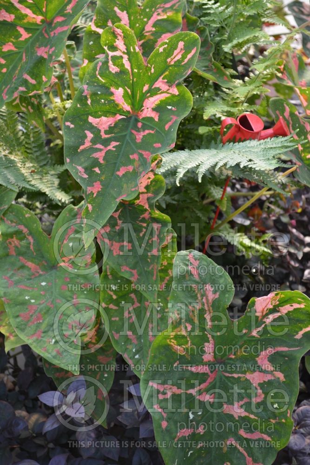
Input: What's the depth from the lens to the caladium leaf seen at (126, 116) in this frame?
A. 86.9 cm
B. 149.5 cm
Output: A
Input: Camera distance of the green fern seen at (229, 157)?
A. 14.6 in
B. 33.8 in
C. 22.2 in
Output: B
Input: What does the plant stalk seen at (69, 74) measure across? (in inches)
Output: 0.2 in
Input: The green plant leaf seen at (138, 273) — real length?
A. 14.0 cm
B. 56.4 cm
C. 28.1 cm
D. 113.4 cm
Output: C
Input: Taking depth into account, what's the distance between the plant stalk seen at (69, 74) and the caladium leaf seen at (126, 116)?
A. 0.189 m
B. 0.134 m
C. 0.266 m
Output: A
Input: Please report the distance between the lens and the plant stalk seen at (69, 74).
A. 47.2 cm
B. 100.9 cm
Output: B
